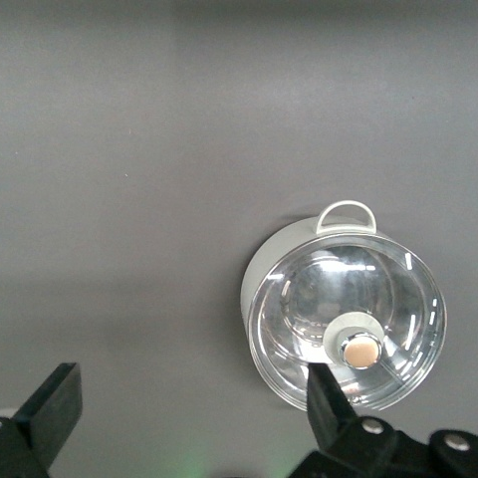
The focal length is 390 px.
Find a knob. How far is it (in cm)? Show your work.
Position in the image: (358, 349)
Endpoints: (343, 352), (378, 352)
Apparent size = 378 - 343 = 35 px
True size ~ 3.9 cm
Depth = focal length * true size / apparent size = 390 * 3.9 / 35 = 43.5 cm
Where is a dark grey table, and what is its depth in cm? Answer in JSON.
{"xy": [90, 149], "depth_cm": 56.1}
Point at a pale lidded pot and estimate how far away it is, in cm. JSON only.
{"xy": [343, 319], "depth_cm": 43.5}
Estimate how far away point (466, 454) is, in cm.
9.1
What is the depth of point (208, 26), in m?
0.53
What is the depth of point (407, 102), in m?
0.54
